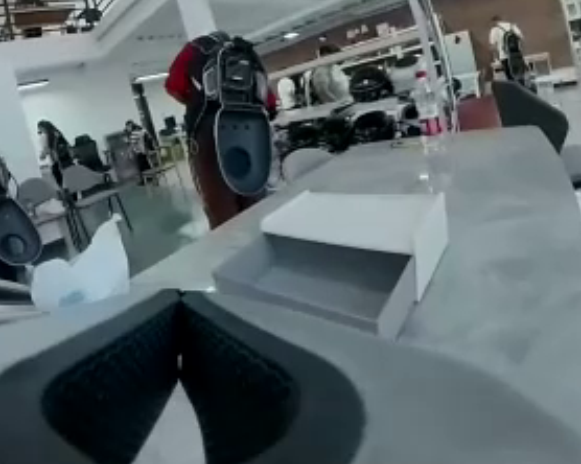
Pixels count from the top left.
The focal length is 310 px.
**Question:** Estimate how far from the lens the box at (x=343, y=245) is. I need it in meters.
**Answer:** 0.43 meters

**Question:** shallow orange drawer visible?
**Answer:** no

**Question:** i need the depth for the point at (x=82, y=88)
I need it in meters.
**Answer:** 4.11 meters

